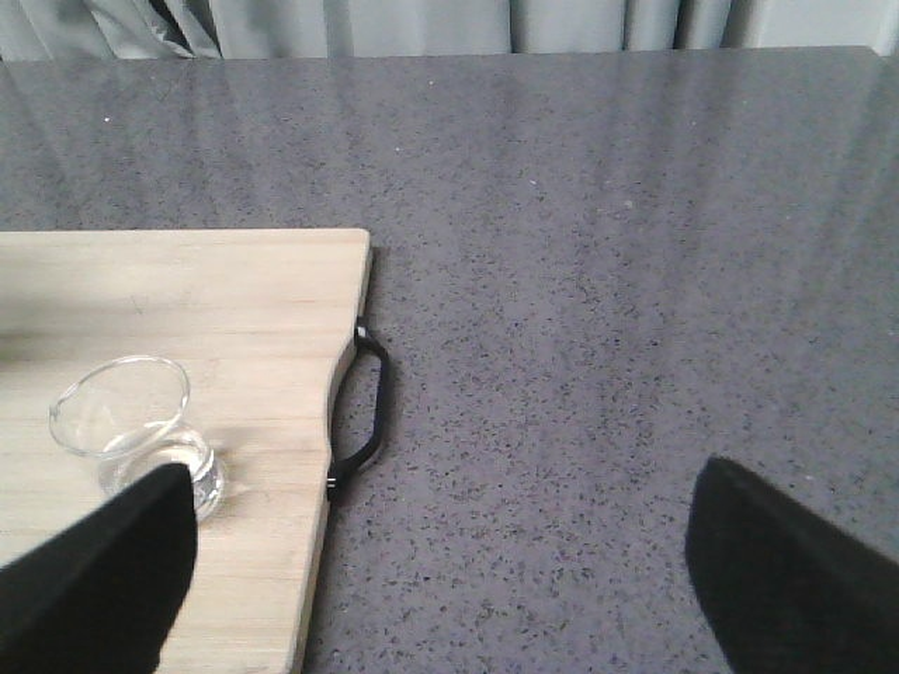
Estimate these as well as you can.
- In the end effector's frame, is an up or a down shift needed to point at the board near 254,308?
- down
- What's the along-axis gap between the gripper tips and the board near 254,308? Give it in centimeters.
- 27.1 centimeters
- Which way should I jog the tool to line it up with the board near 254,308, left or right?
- left
